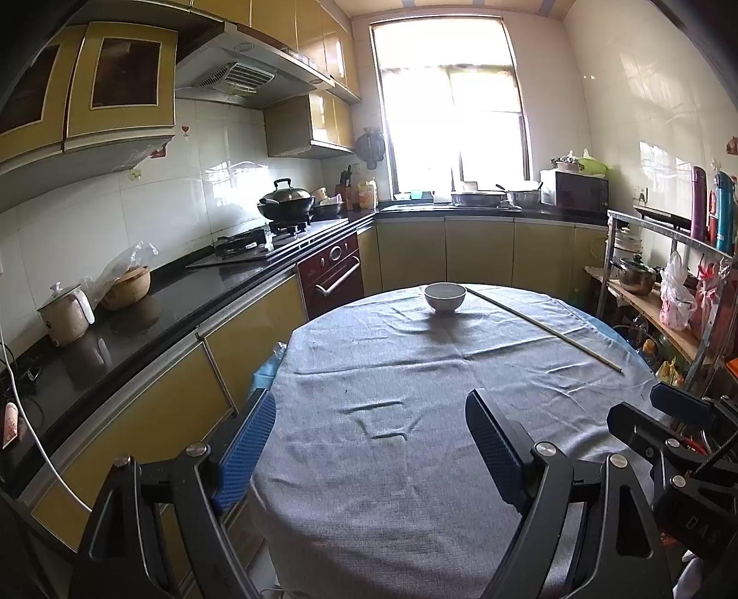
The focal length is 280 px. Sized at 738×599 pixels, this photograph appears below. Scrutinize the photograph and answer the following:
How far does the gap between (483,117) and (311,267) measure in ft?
6.285

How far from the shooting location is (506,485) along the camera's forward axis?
7.0 centimetres

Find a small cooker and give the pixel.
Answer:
[65, 314]

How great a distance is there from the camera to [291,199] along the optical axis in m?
1.261

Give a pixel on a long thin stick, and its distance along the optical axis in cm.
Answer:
[544, 325], 60.1 cm

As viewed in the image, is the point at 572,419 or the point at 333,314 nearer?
the point at 572,419

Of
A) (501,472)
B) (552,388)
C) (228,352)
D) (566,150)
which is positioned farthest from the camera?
(566,150)

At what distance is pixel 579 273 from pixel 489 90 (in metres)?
1.555

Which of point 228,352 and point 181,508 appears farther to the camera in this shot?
point 228,352

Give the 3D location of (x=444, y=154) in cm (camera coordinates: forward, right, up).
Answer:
(191.5, 60.5, 128.4)

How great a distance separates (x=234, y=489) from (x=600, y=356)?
0.663m

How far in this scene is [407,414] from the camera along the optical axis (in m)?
0.432

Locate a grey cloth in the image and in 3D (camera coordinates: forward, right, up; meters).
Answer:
[415, 415], at (0.426, 0.075, -0.157)

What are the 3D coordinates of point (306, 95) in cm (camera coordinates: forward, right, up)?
(122.1, -34.9, 126.2)

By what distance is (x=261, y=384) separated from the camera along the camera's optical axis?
1.719 feet

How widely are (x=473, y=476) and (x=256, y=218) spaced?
1.569 metres

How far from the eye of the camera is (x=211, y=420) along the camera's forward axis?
20.89 inches

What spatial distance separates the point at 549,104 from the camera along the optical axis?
4.500 feet

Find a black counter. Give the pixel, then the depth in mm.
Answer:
[139,323], 482 mm

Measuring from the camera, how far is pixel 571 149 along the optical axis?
147.9cm

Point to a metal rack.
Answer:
(610, 257)

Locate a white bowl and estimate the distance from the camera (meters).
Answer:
(444, 297), 0.689 meters

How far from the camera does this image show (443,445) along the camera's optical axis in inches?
14.34
